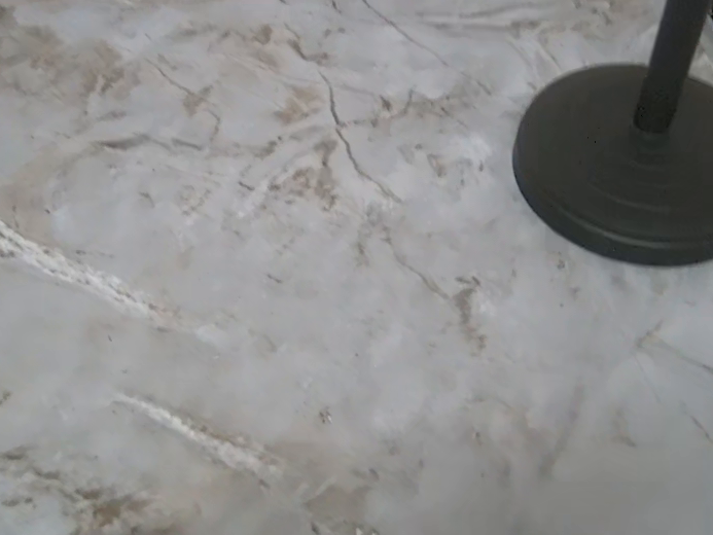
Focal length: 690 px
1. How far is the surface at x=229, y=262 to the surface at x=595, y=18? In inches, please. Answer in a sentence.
That's roughly 9.7 in.
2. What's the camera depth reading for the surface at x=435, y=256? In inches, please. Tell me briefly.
Maybe 11.2 in.
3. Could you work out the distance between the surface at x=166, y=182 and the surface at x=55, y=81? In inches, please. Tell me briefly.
roughly 3.9 in
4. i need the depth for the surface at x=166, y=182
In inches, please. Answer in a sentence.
The camera is 12.8 in from the surface at x=166, y=182.
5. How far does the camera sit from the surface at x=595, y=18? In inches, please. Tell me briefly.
15.4 in from the camera.
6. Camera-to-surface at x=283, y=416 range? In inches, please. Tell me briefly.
Looks like 9.6 in.
